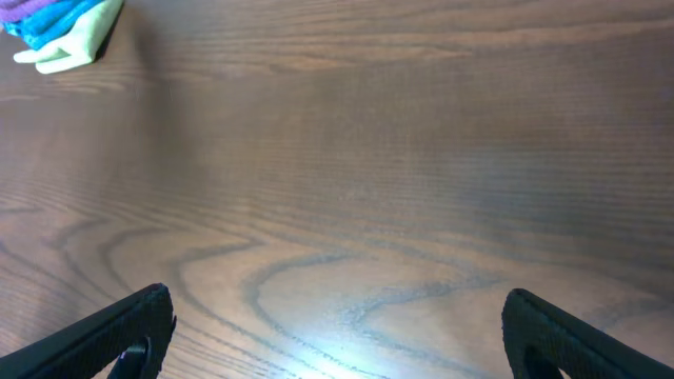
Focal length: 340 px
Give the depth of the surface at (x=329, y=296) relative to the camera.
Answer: I'd estimate 11 in.
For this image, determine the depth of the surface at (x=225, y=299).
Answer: Roughly 12 in from the viewpoint.
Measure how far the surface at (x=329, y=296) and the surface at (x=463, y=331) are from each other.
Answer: Straight line: 4 in.
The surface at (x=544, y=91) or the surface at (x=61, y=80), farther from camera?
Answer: The surface at (x=61, y=80) is more distant.
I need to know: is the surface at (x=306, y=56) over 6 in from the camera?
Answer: yep
